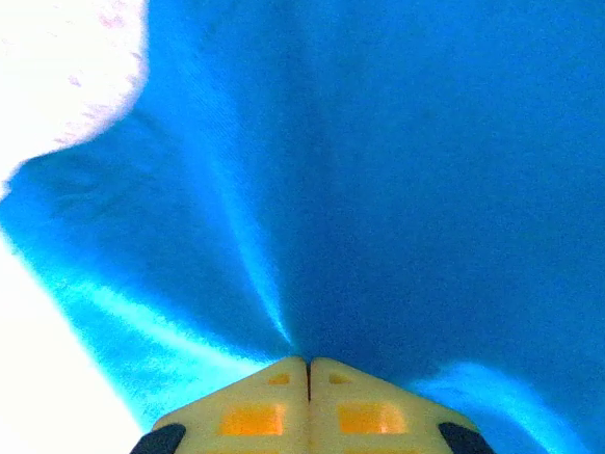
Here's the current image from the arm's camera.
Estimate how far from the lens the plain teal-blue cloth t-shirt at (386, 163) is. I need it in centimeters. 10.9 cm
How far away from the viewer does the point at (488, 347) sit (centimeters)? 11.1 cm
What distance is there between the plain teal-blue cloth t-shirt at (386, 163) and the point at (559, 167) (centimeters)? 4.5 cm
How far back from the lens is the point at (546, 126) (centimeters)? 10.4 cm
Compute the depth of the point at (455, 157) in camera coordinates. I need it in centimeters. 10.7 cm
